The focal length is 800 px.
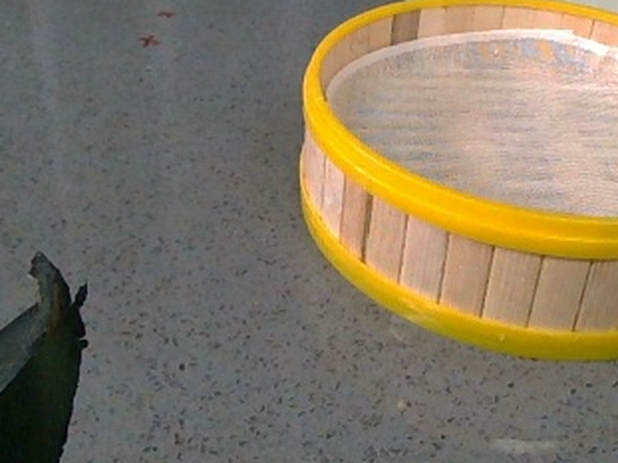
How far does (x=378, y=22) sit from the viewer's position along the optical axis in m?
0.43

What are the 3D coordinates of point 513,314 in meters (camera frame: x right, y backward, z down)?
(0.079, -0.308, 0.032)

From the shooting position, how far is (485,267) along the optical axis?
11.78 inches

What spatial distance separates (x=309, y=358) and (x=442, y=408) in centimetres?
5.4

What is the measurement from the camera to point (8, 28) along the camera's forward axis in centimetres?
54.2

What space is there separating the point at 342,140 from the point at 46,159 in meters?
0.18

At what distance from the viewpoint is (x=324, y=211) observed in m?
0.35

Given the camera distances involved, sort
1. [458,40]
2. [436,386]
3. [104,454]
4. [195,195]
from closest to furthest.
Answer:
[104,454] < [436,386] < [195,195] < [458,40]

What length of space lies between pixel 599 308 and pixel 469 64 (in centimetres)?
19.3

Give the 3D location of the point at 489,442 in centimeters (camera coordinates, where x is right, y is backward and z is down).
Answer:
(6.4, -28.7, 7.4)

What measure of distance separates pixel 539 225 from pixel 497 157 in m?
0.11

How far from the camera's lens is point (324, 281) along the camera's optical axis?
0.35 m

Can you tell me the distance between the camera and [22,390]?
0.08 m

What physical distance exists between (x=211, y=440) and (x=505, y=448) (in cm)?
10.3

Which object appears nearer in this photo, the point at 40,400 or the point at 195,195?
the point at 40,400

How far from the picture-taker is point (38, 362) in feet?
0.28

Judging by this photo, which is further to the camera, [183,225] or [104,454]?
[183,225]

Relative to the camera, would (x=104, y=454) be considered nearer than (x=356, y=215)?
Yes

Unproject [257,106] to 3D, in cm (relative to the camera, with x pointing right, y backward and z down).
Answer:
(-3.0, -46.8, -7.5)

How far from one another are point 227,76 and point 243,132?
0.222 ft

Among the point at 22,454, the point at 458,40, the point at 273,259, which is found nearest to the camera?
the point at 22,454

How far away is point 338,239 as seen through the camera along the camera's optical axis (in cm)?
34.6

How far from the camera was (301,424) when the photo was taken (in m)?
0.29
